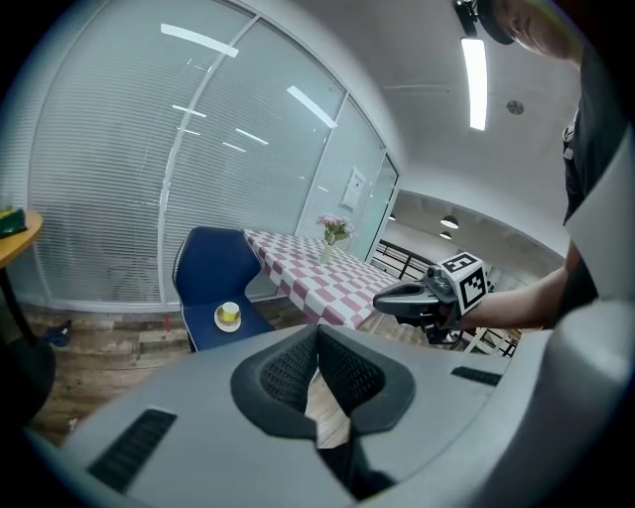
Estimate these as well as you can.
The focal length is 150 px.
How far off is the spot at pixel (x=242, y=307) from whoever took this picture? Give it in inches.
31 inches.
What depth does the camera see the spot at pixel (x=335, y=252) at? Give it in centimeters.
145 centimeters.
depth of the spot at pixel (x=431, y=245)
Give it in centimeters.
394 centimeters.
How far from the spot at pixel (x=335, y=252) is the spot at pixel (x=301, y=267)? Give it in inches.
28 inches.
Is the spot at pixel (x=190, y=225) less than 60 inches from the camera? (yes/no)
Yes.
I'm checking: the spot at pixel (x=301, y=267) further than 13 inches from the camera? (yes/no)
Yes.
